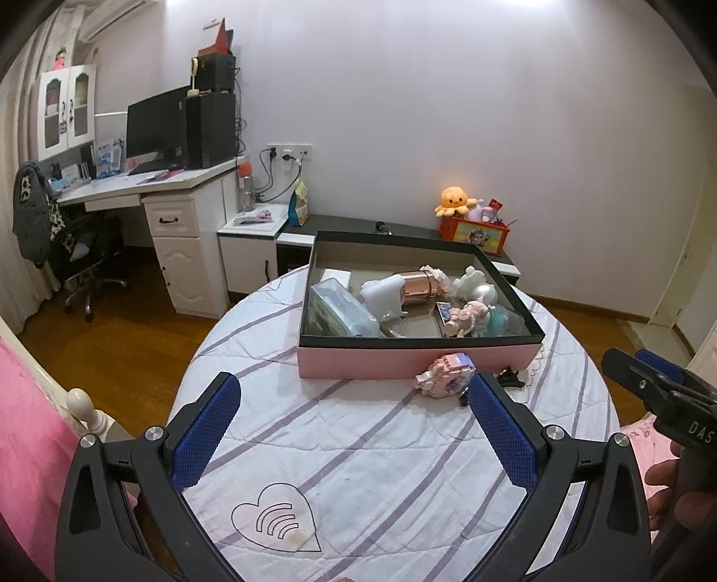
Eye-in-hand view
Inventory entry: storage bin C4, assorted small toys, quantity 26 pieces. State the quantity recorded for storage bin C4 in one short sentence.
The recorded quantity is 26 pieces.
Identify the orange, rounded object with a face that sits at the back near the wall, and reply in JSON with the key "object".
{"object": "plush toy"}
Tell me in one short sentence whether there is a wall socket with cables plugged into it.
Yes, cables are plugged into a socket on the wall.
How much farther off is the white desk located at (147, 187) than the surface at (418, 523)? (Unit: inches)
28.6 in
In this picture, how far from the camera is the surface at (258, 483)? (Unit: inches)
6.8 in
Find the depth of the rose-gold tin located at (417, 290). (Unit: inches)
13.9 in
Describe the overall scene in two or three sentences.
A dark two-jawed gripper with blue pads reaches over a round table covered with a white, purple-striped quilted cloth. An open box holding small toys and other items sits on the table. Behind it are a white desk with a monitor, an office chair and a low dark-topped cabinet against a pale wall.
Of the pink box located at (417, 357) and the quilt located at (359, 469), which lies nearer to the camera?
The quilt
